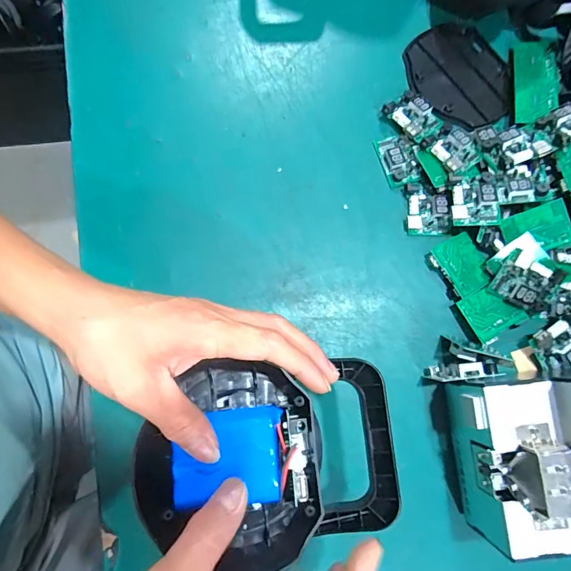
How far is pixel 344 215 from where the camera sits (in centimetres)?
41.8

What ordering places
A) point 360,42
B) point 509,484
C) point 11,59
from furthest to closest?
point 11,59, point 360,42, point 509,484

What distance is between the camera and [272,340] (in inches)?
9.90

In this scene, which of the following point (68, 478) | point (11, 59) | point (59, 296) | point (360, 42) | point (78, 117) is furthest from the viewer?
point (11, 59)

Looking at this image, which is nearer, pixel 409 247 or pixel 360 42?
pixel 409 247

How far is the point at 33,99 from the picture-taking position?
101.2 cm

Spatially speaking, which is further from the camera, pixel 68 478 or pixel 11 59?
pixel 11 59

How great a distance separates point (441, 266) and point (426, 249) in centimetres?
2.5

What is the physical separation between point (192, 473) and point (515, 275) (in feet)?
1.078

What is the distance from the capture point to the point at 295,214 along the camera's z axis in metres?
0.415

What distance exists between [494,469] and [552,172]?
0.968 ft

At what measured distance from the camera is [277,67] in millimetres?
455

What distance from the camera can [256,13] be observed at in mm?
465

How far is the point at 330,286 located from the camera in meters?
0.400

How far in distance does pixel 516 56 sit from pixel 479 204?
0.688 feet

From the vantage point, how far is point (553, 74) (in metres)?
0.443

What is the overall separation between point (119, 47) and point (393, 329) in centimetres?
43.7

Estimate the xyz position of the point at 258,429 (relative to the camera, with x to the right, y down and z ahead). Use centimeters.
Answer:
(-1.8, 9.3, 26.3)

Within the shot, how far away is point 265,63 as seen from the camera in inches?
17.86

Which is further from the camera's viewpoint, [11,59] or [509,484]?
[11,59]

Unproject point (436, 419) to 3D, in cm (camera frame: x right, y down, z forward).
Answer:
(14.2, 12.6, 38.2)

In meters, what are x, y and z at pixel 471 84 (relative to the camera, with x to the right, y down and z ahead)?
(0.215, -0.232, 0.468)

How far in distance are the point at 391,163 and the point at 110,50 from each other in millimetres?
343
